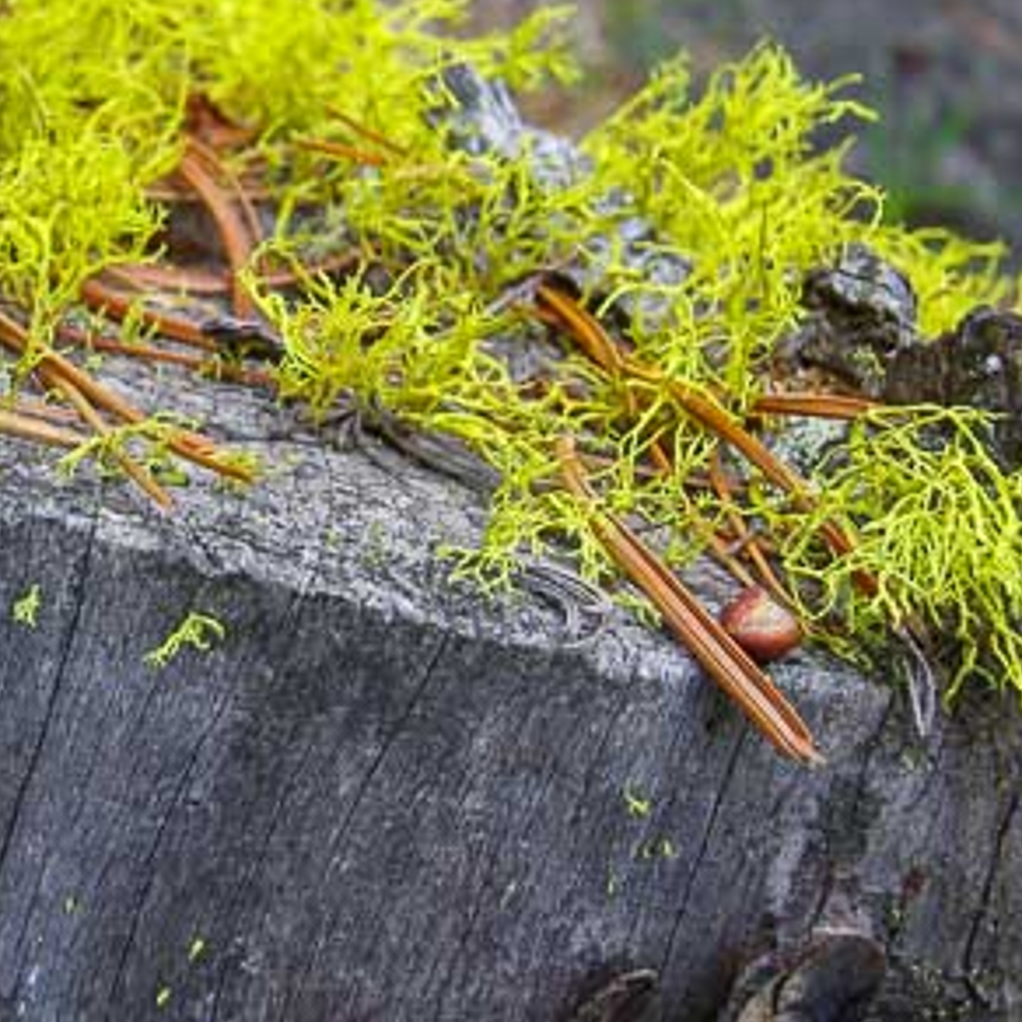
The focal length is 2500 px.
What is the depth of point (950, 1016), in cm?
27.3
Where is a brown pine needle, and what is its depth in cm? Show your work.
Position in the image: (687, 404)
Edges: (544, 292), (855, 540)
Span in the image = √((855 - 544)² + (540 - 292)²) = 398 px
Physical span ≈ 4.8 cm
Distance from the camera = focal length × physical span / span in the image = 2500 × 4.8 / 398 = 30.2 cm
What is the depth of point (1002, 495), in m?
0.275
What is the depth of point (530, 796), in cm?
26.7
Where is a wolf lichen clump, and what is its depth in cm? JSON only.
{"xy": [169, 197], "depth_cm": 31.4}
